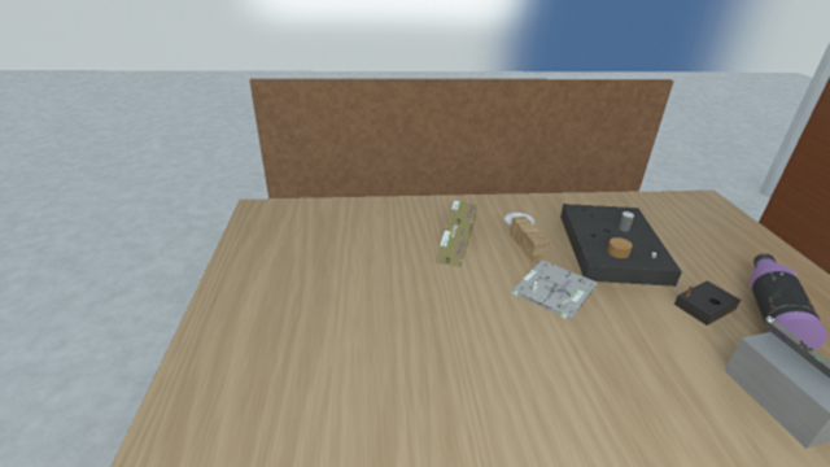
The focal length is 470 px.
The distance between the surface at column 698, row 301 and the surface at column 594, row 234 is 8 inches.
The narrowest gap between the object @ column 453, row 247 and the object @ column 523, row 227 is 3 inches.
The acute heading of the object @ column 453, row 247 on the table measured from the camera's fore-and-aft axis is 14 degrees.
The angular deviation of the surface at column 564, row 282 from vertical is 89 degrees.
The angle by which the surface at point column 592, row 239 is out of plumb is 90 degrees.
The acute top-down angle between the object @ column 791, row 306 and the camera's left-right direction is 70 degrees.
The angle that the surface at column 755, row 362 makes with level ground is 90 degrees.
